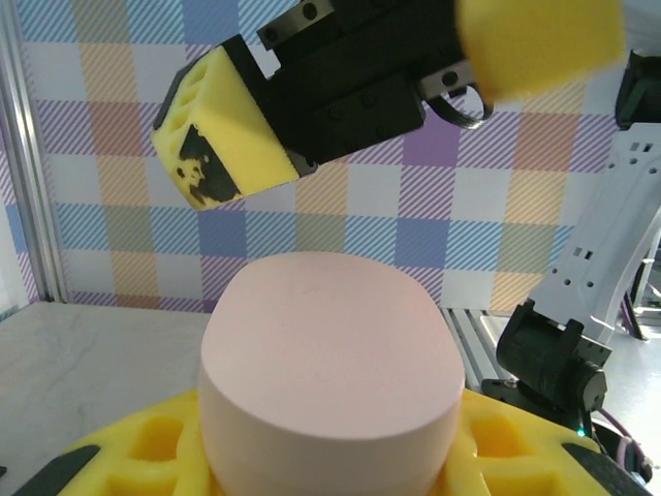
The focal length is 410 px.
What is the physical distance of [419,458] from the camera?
0.048 meters

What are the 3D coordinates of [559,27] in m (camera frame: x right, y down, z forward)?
(0.043, -0.041, 0.073)

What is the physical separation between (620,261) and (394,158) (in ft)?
1.260

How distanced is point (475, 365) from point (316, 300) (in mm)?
559

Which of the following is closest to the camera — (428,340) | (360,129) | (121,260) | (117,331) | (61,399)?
(428,340)

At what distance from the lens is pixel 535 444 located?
6.2 cm

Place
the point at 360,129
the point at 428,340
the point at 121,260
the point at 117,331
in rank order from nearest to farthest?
1. the point at 428,340
2. the point at 360,129
3. the point at 117,331
4. the point at 121,260

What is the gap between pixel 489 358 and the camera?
58.4cm

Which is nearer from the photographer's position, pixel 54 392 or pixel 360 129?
pixel 360 129

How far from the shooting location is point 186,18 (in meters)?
0.621

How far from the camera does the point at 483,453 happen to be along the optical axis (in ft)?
0.223

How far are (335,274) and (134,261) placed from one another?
30.19 inches

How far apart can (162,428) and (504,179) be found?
2.248 ft

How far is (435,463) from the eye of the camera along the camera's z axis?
0.168ft

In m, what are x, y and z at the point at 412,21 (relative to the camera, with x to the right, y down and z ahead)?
(0.031, -0.080, 0.141)

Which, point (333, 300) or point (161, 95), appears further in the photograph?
point (161, 95)

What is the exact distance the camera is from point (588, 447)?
0.061 m

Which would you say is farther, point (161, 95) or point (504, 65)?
point (161, 95)

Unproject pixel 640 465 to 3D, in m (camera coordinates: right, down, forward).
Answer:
(0.317, 0.217, 0.404)

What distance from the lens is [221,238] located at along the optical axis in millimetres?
729

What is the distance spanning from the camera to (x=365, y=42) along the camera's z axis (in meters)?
0.150

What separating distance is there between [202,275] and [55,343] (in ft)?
0.832
